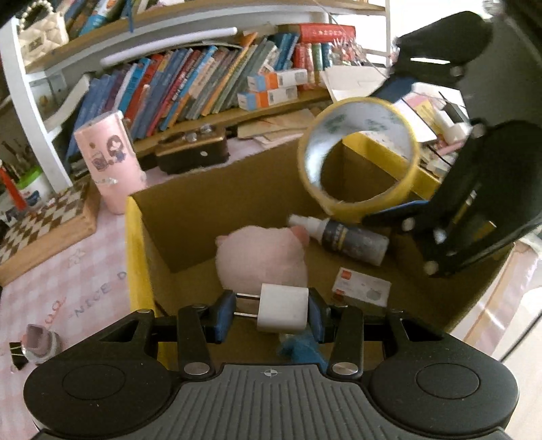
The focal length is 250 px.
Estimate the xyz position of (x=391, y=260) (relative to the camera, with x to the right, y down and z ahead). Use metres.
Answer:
(0.130, 0.030, 0.256)

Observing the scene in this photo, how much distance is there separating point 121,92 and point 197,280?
1.486 ft

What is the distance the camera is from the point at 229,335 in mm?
220

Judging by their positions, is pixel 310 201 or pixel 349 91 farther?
pixel 349 91

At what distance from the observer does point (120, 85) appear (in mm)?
403

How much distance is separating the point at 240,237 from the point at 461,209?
0.17 m

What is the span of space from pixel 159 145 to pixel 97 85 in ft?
0.75

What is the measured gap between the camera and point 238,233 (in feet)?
0.76

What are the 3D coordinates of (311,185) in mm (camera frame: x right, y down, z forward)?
(25, -31, 159)

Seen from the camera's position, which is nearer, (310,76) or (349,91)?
(349,91)

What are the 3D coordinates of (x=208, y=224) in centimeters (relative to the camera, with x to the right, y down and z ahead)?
(-6.5, -0.9, 25.3)

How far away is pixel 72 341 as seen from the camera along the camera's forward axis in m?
0.21

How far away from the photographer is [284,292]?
0.440 feet

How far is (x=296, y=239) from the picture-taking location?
0.645ft

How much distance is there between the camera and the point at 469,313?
20.1cm

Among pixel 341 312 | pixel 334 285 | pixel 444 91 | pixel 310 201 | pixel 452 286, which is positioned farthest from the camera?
pixel 444 91

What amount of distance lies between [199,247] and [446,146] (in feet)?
1.59

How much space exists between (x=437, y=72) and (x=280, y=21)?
717 mm

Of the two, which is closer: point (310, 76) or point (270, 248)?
point (270, 248)

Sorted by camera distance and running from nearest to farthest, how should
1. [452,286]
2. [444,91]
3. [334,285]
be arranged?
[452,286] < [334,285] < [444,91]

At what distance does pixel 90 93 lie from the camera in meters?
0.38

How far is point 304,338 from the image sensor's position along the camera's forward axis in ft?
0.63

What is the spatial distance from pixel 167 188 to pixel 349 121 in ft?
0.53
